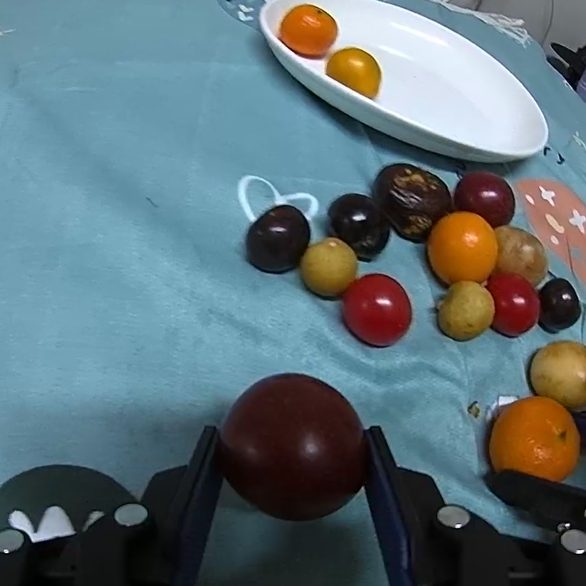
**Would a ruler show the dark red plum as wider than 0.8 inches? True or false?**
True

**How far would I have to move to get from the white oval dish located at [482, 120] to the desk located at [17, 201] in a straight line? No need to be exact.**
Straight-line distance, the white oval dish to the desk: 14 inches.

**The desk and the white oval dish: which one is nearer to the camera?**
Between the desk and the white oval dish, the one closer to the camera is the desk.

